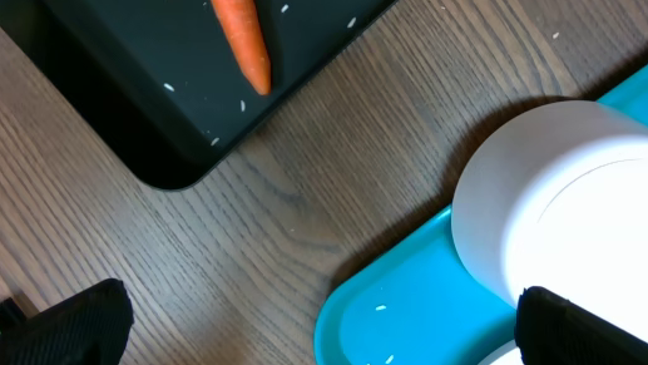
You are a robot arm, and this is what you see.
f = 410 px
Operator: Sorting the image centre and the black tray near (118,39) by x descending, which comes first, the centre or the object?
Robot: the centre
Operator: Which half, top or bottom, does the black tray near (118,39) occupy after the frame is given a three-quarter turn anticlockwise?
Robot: top
